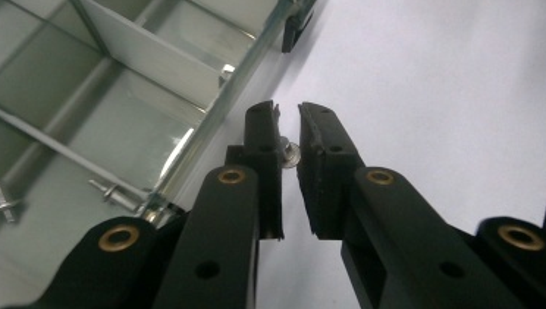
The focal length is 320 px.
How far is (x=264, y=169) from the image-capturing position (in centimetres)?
8.5

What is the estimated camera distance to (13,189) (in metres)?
0.13

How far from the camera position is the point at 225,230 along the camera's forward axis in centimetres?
6.1

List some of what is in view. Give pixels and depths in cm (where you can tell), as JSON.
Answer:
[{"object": "small silver screw", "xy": [289, 153]}, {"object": "box", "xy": [140, 54], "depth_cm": 13.0}]

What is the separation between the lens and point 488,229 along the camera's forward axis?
64mm

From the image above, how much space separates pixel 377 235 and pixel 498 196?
0.14 metres

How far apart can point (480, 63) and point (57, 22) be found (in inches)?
8.40

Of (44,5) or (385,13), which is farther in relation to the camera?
(385,13)

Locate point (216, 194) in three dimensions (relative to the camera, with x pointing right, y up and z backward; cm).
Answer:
(-1.3, -0.9, -7.2)

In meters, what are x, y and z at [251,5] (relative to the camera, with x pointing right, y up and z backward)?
(-0.010, 0.068, -0.145)

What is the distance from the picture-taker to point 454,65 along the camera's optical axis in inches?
7.29

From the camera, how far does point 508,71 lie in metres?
0.19

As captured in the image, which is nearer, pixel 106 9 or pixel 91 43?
pixel 106 9

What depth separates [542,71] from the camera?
19.6 centimetres

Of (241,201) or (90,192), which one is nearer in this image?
(241,201)

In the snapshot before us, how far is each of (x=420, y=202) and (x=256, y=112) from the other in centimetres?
6.2

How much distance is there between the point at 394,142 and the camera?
0.539 feet
